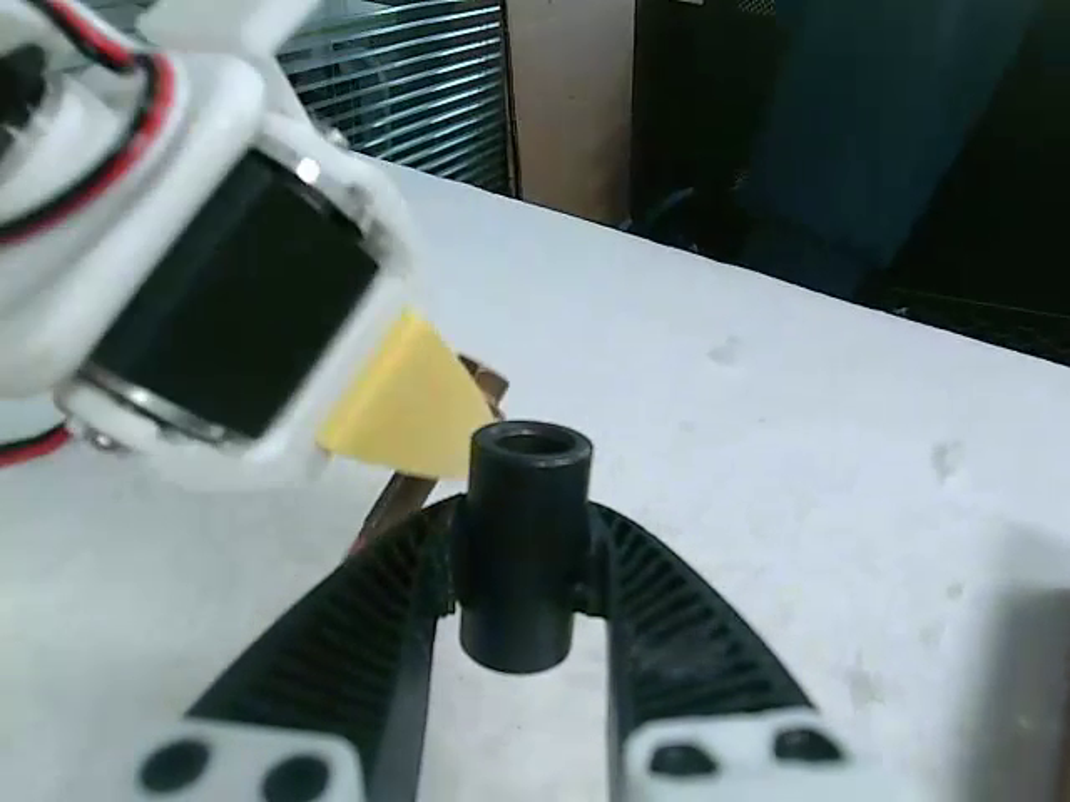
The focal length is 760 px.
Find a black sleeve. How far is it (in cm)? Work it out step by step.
Location: (530, 485)
Edge pixels: (519, 674), (523, 422)
Apparent size = √((523 − 519)² + (674 − 422)²) = 252 px
Real size ≈ 4.1 cm
Distance from the camera = focal length × real size ÷ apparent size = 760 × 4.1 ÷ 252 = 12.4 cm
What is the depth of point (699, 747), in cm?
7.8
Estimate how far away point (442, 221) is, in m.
0.482
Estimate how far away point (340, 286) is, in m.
0.111
